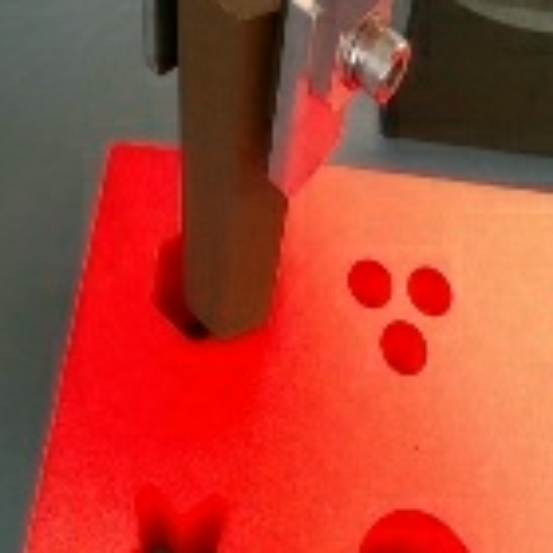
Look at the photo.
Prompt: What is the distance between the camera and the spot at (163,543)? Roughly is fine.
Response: 8 inches

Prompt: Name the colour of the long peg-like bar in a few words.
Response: Dark brown

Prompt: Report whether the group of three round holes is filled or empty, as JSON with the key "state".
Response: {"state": "empty"}

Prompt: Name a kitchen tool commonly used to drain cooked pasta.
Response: A colander

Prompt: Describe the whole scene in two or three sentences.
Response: A flat board with several cut-out holes lies on a grey surface, with a long faceted bar reaching down to one of its holes. A shiny metal part with a screw is beside the bar. A dark object sits in the background at the upper right.

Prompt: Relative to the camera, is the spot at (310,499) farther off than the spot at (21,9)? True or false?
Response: false

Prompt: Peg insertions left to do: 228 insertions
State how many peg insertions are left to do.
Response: There are 228 insertions left to do.

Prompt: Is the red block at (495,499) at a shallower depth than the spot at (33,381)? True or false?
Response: true

